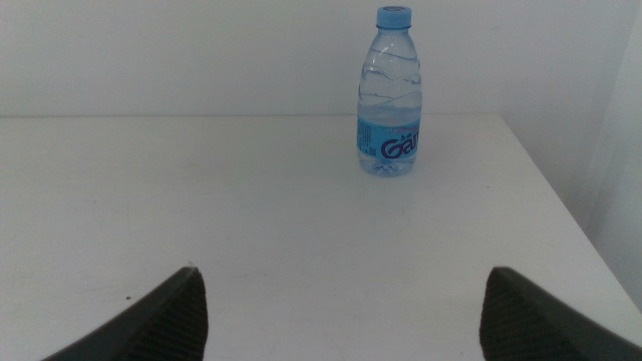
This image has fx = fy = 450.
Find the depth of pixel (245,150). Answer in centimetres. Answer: Pixel (245,150) sits about 54 cm away.
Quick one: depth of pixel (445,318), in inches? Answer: I'd estimate 12 in.
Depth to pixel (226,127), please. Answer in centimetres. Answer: Depth: 60 cm.
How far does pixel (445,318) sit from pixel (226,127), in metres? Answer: About 0.39 m, straight-line.
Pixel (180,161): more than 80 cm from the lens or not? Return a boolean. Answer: False
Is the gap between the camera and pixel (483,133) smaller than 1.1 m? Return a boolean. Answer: True
